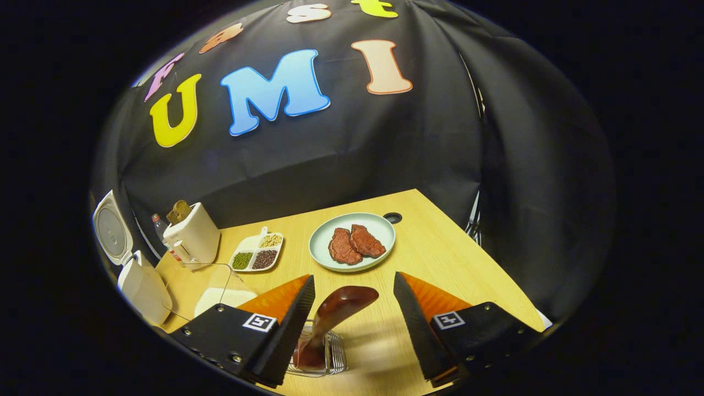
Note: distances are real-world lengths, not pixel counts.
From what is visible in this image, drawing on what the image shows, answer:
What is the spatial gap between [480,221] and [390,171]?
1.480 ft

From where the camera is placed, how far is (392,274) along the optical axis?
282 millimetres

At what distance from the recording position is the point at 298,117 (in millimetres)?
442

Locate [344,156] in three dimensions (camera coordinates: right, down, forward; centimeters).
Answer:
(-2.5, -15.3, 51.1)

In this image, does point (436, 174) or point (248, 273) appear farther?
point (436, 174)

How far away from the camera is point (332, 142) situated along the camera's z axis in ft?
1.60

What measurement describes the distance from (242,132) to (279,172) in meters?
0.19

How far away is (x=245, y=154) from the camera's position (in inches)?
17.84

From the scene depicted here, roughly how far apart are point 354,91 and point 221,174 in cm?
51.5

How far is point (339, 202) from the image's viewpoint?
0.57 m

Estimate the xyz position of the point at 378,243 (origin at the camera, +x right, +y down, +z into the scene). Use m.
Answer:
(0.049, 0.092, 0.330)

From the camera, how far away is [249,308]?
7.6cm

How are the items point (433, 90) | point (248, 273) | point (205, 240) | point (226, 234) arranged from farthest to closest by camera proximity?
point (226, 234) → point (433, 90) → point (205, 240) → point (248, 273)

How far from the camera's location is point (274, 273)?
0.33 m

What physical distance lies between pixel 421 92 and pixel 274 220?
2.294 feet

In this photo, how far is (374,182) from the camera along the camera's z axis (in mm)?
558

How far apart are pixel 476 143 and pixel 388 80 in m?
0.41

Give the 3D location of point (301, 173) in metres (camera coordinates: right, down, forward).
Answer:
(-0.155, -0.096, 0.510)

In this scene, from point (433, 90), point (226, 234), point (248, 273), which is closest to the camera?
point (248, 273)

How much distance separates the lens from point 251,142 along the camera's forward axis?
44.3 centimetres

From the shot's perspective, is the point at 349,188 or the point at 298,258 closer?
the point at 298,258

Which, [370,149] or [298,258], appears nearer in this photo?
[298,258]

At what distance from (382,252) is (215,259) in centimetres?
49.7
